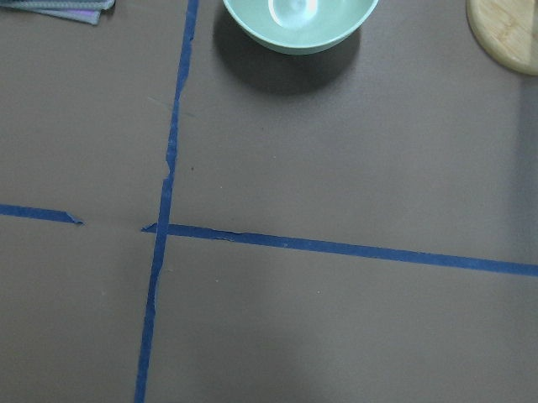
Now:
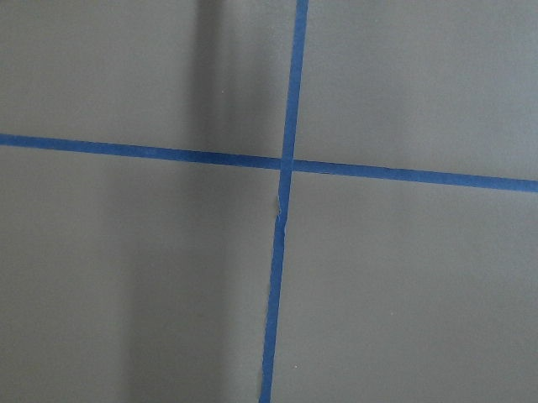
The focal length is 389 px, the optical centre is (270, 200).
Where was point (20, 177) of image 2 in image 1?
[343, 285]
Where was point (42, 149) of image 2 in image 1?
[366, 258]
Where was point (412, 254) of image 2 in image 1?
out of view
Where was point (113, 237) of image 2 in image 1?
[436, 348]
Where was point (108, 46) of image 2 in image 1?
[432, 159]
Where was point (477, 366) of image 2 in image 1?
out of view
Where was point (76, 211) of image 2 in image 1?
[400, 321]
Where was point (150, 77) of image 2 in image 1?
[474, 190]
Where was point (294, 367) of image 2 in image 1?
out of view
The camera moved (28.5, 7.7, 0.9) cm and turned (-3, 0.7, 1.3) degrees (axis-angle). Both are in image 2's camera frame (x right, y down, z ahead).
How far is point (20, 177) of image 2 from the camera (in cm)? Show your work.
Match in image 1: (343, 285)
Lens distortion: small
Without the rotation = (343, 285) rotated by (3, -0.7, -1.3) degrees = (339, 262)
Disparity in x = 339 - 20 = 319 px
Pixels from centre = 339 - 270 = 69 px
Depth = (focal length * move right - pixels from centre * move ahead) / disparity = (389 * 28.5 - 69 * 0.9) / 319 = (11086.5 - 62.1) / 319 = 11024.4 / 319 = 34.6 cm
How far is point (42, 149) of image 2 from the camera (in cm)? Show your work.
Match in image 1: (366, 258)
Lens distortion: small
Without the rotation = (366, 258) rotated by (3, -0.7, -1.3) degrees = (361, 235)
Disparity in x = 361 - 42 = 319 px
Pixels from centre = 361 - 270 = 91 px
Depth = (focal length * move right - pixels from centre * move ahead) / disparity = (389 * 28.5 - 91 * 0.9) / 319 = (11086.5 - 81.9) / 319 = 11004.6 / 319 = 34.5 cm
